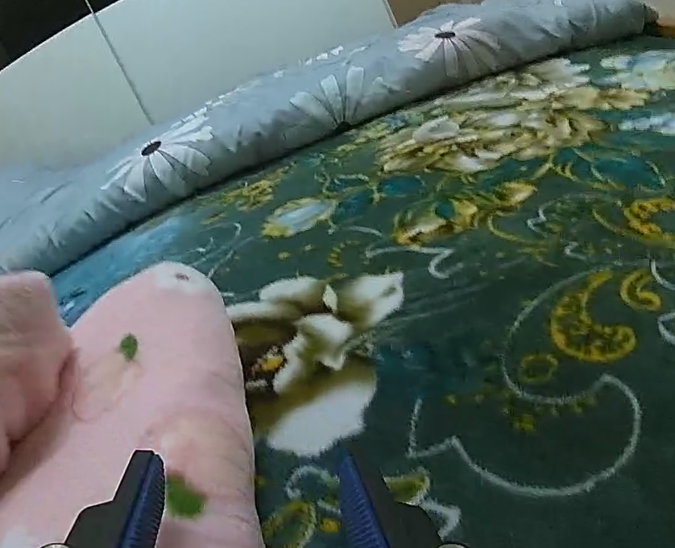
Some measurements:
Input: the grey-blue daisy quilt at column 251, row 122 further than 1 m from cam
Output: No.
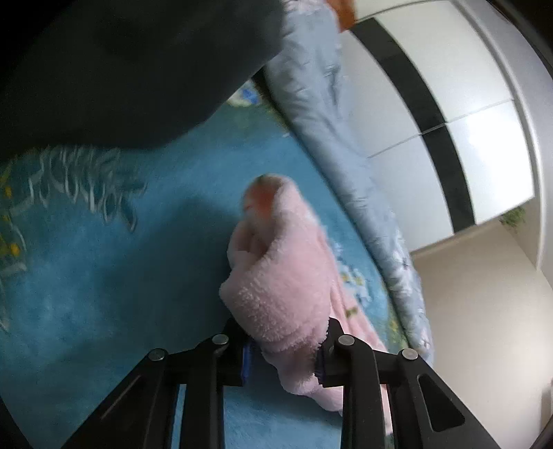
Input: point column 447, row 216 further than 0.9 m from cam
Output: Yes.
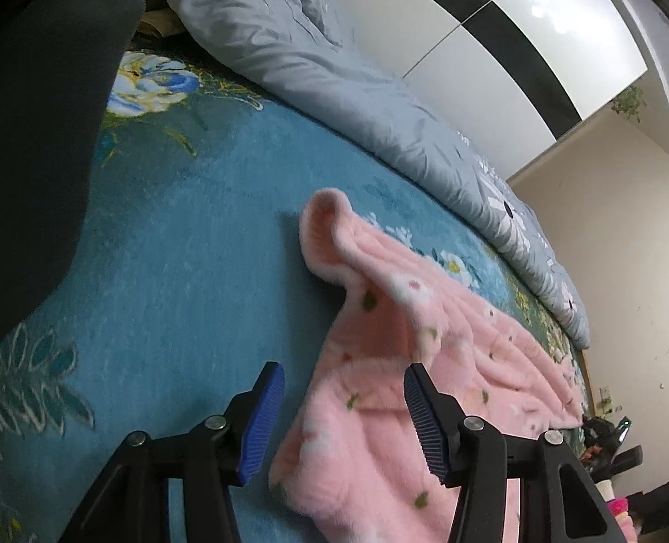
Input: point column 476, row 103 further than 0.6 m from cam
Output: Yes.
